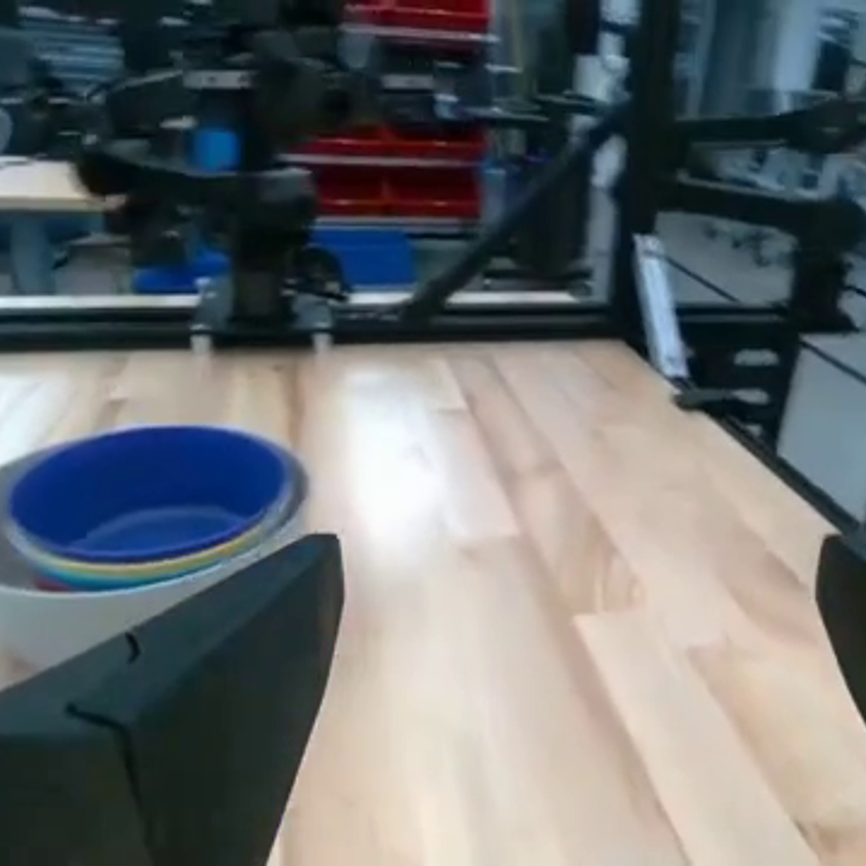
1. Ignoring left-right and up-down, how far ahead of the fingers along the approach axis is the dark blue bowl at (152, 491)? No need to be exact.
Roughly 28 centimeters.
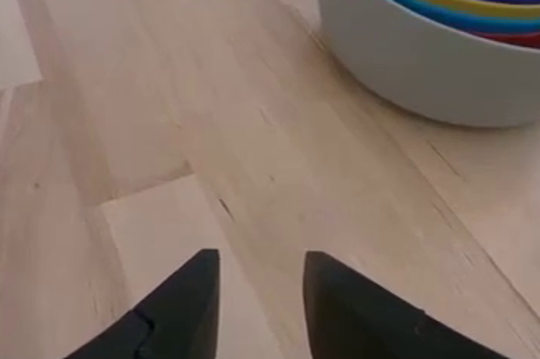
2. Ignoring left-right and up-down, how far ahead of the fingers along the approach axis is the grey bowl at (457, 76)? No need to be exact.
Roughly 12 centimeters.
